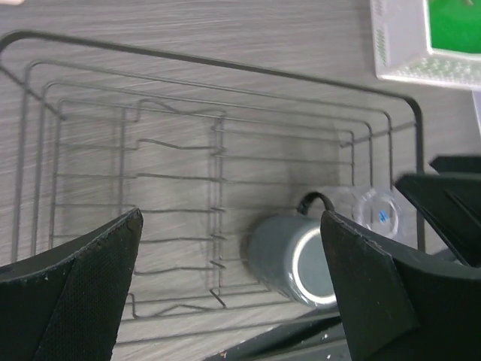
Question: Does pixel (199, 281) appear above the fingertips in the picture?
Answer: No

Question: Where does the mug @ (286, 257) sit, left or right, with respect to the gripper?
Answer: Right

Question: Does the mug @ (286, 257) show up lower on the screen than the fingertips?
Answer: Yes

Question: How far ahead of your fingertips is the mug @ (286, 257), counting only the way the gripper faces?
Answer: About 3.8 cm

